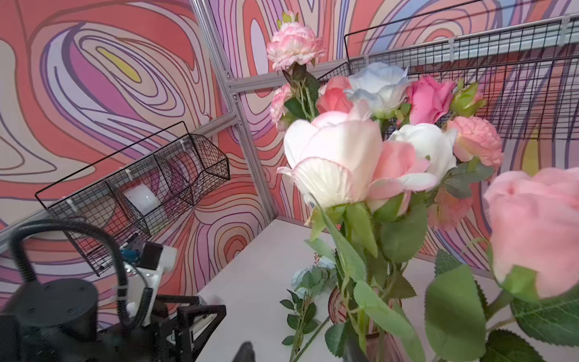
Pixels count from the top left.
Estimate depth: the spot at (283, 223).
Estimated at 0.978 meters.
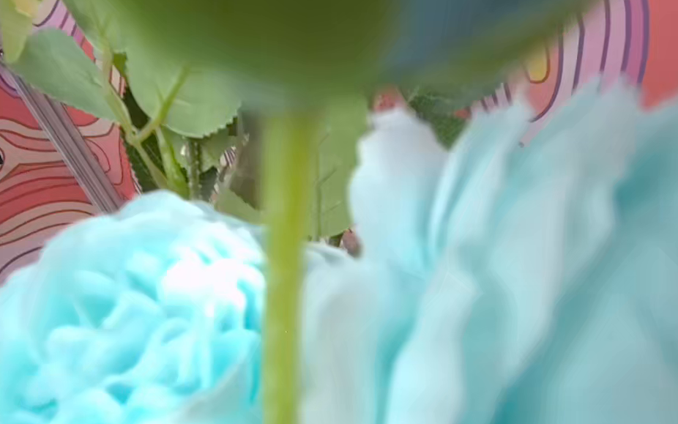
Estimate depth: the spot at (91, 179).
Estimated at 0.908 meters.
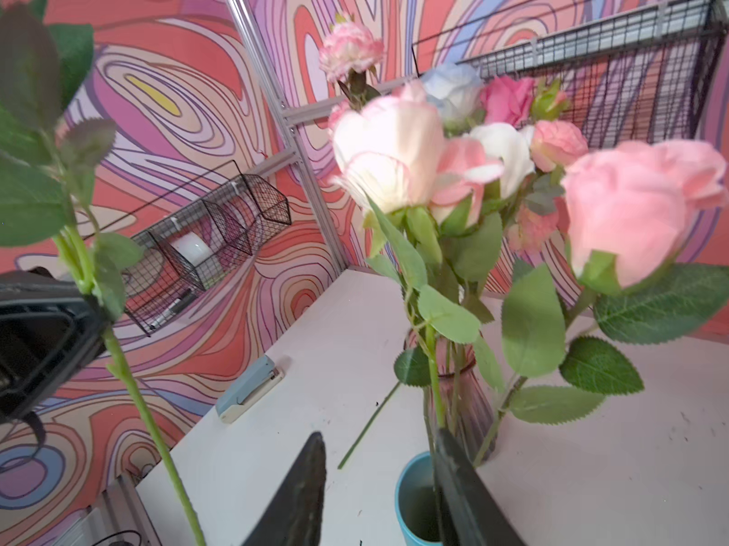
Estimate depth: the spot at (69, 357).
Estimated at 0.174 meters.
